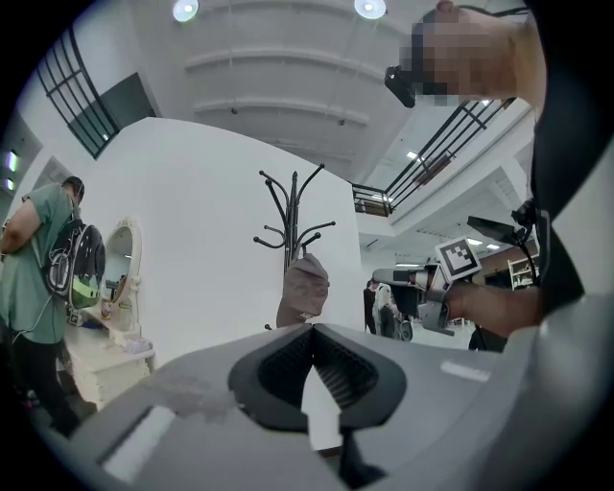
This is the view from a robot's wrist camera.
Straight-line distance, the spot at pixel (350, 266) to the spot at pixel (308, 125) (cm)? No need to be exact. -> 481 centimetres
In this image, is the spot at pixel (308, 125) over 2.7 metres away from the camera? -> yes
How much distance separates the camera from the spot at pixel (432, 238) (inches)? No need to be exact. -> 126 inches
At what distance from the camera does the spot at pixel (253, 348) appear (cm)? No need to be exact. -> 7 centimetres
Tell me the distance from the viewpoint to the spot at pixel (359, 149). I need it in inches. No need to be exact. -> 164 inches
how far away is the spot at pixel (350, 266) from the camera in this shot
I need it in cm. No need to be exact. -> 86 centimetres
